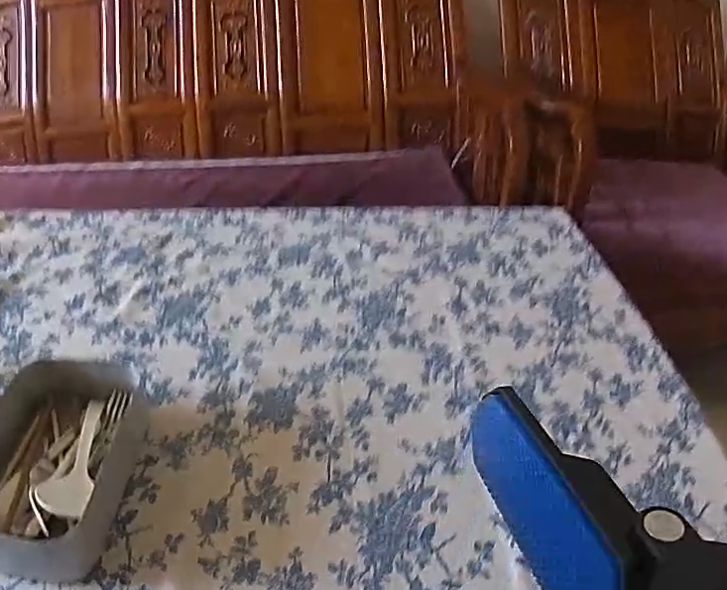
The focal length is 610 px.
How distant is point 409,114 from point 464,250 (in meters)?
0.783

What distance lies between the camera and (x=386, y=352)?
2.109 feet

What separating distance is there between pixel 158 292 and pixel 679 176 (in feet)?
4.270

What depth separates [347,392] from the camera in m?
0.586

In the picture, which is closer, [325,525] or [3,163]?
[325,525]

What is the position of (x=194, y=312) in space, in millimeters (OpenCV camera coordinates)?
(-196, 22, 696)

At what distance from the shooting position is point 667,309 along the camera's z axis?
3.538ft

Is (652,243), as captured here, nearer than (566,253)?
No

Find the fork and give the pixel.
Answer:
(111, 413)

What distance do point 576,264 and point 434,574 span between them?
1.727ft

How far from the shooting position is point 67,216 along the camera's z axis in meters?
0.925

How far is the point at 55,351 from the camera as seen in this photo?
0.611 metres

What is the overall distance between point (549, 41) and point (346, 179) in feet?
2.242

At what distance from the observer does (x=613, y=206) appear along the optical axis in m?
1.192

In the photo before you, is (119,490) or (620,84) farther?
(620,84)

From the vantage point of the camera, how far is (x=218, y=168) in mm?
1458

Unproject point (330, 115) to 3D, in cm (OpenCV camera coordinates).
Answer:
(-7.6, -45.7, 152.1)

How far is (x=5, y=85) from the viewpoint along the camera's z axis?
1475 mm
